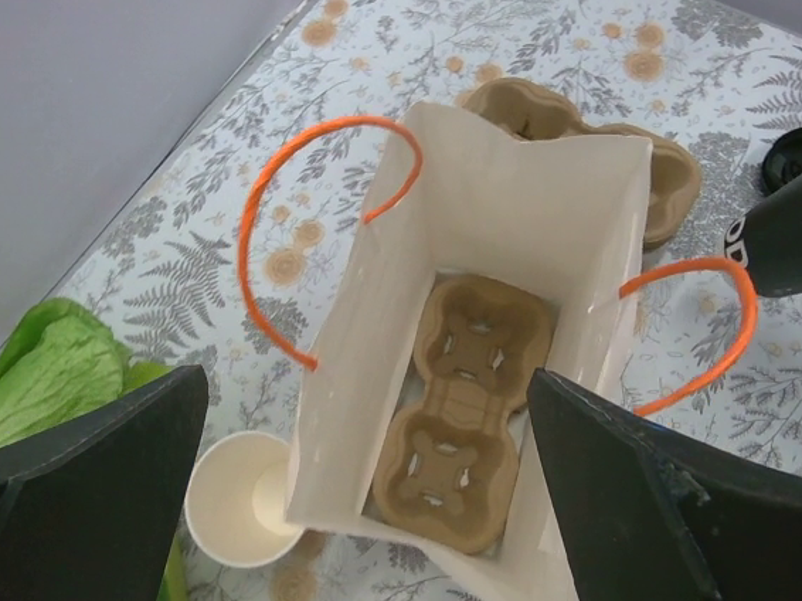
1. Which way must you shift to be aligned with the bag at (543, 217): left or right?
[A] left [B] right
B
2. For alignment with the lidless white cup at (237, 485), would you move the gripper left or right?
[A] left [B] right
A
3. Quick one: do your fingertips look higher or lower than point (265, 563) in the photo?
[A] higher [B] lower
A
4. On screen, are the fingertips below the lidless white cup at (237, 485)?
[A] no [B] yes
A
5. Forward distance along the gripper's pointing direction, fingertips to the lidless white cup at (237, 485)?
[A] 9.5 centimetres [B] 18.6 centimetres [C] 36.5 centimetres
A
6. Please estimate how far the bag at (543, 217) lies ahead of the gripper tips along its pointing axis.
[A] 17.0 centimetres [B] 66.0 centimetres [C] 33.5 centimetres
A
